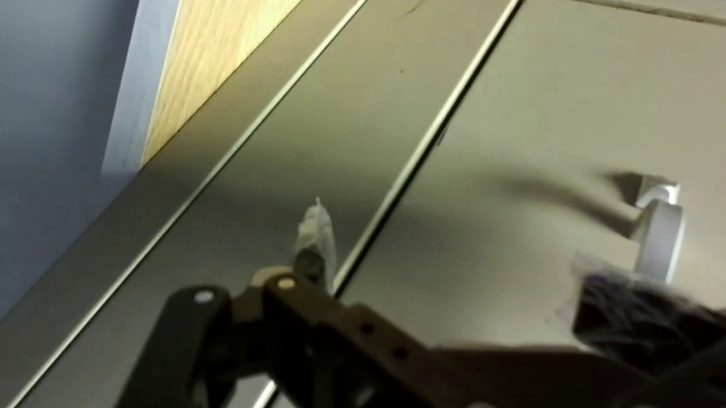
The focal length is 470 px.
Question: Checking: how far is point (376, 261) from my camera right now?
(1) 0.135 metres (2) 0.094 metres (3) 0.193 metres
Answer: 3

Question: How much further from the lens than point (568, 285) is point (208, 207)?
(1) 0.038 metres (2) 0.013 metres (3) 0.022 metres (4) 0.008 metres
Answer: 1

Question: Estimate depth: point (446, 327).
(1) 0.086 metres (2) 0.174 metres
Answer: 2

Question: I wonder if point (472, 43) is further away from the camera than point (150, 392).
(1) Yes (2) No
Answer: 1

Question: From the camera, how far is point (366, 270)?
(1) 0.301 metres (2) 0.474 metres (3) 0.191 metres
Answer: 3

